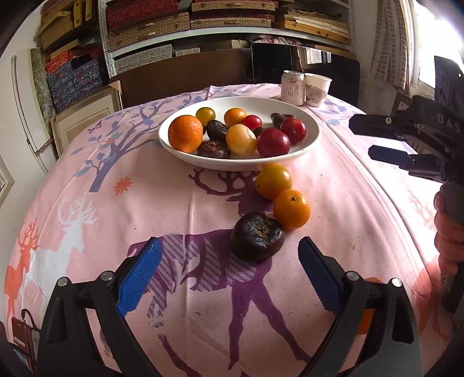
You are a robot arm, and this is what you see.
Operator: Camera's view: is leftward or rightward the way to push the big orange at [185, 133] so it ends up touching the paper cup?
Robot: rightward
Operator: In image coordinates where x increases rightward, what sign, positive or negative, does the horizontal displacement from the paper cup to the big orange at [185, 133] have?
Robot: negative
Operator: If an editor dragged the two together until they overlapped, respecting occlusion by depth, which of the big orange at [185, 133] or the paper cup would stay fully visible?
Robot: the big orange
